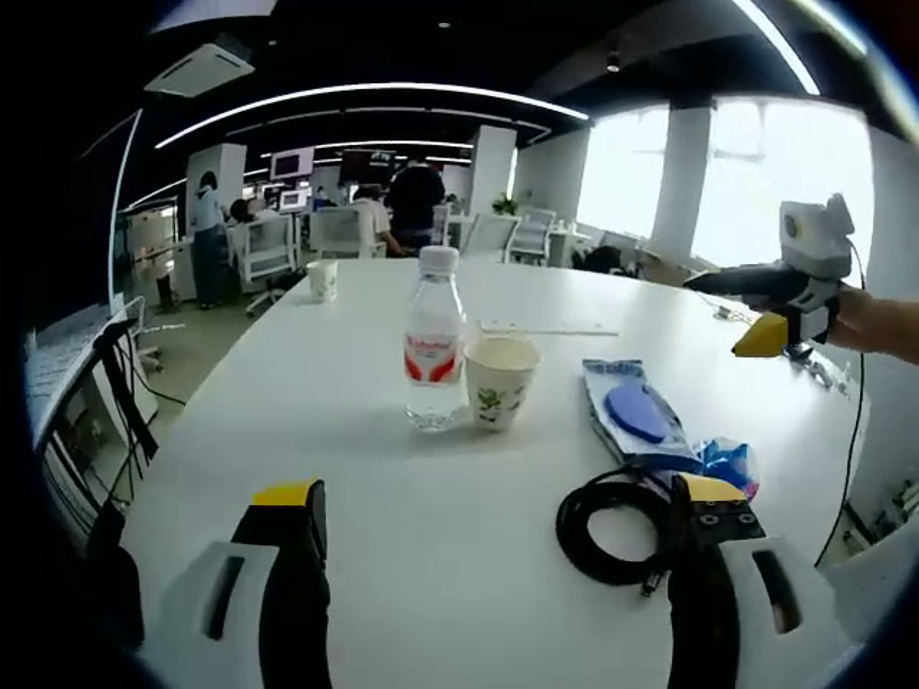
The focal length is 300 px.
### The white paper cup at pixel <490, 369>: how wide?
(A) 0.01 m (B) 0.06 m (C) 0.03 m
(B) 0.06 m

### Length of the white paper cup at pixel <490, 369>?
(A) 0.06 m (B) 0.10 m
(B) 0.10 m

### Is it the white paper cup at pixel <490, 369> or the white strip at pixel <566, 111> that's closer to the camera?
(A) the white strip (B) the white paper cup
(B) the white paper cup

